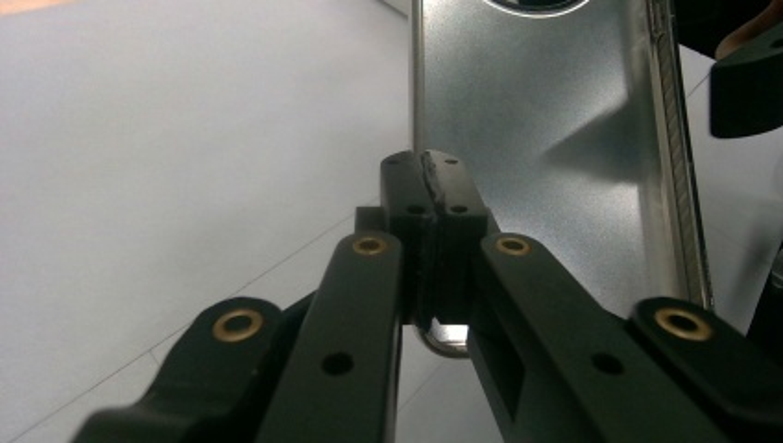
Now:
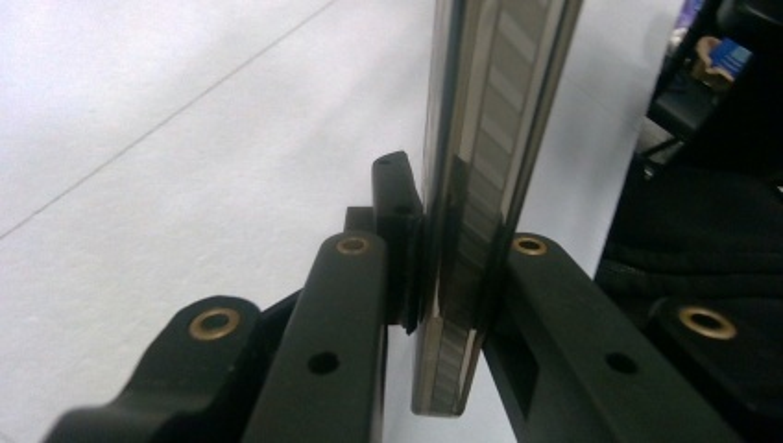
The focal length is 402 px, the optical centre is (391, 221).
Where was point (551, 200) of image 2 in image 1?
hidden
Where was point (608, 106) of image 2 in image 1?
[730, 236]
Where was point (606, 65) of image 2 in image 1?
[726, 196]
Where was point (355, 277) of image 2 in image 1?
on the gripper
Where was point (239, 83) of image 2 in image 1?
hidden
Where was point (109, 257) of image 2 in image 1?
hidden
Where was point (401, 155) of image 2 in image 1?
on the gripper
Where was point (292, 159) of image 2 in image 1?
hidden
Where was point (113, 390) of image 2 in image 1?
hidden
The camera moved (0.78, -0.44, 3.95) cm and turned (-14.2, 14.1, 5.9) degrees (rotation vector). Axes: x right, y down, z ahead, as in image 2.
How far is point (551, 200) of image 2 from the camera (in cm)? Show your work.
In image 1: hidden, so can't triangulate
Depth by eye ~ 21.6 cm
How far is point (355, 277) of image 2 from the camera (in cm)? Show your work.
In image 1: it moves with the camera, so can't triangulate
Depth by eye ~ 7.1 cm
